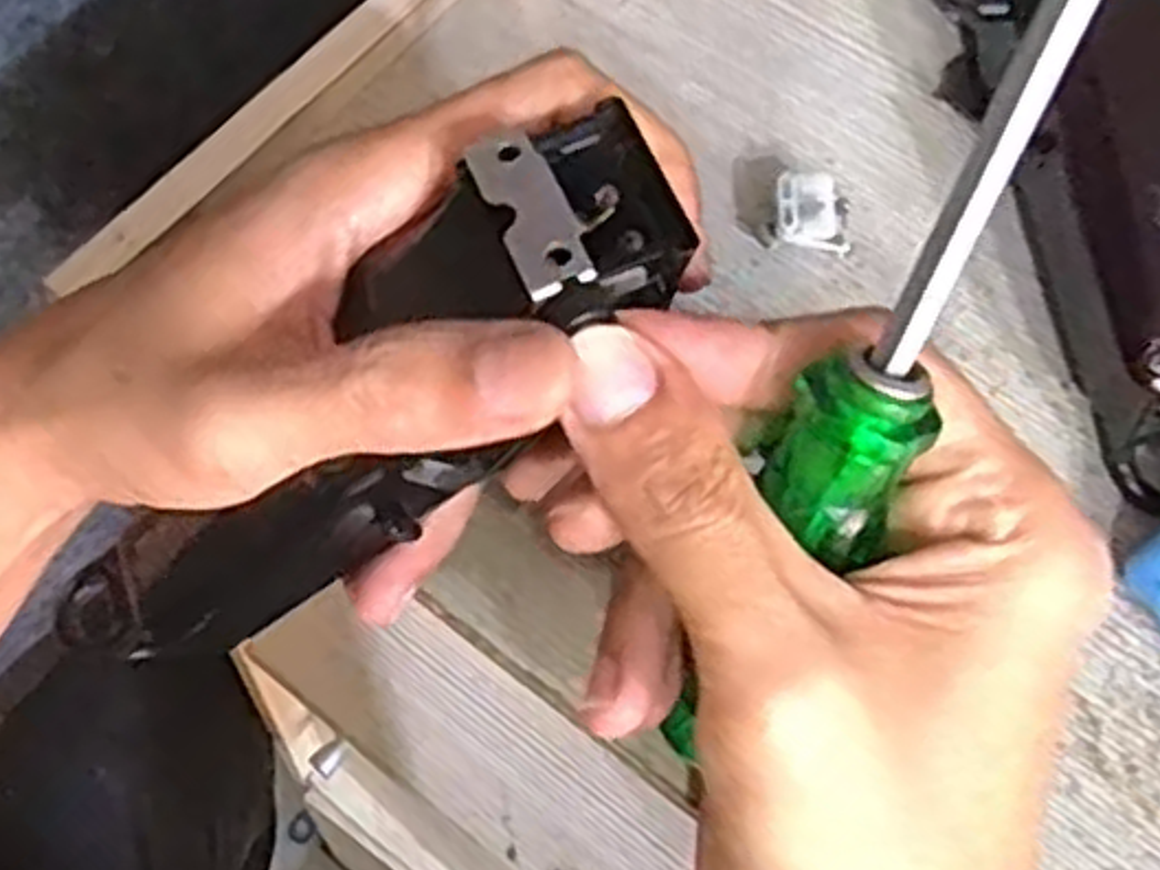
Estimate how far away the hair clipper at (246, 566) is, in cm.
27.0
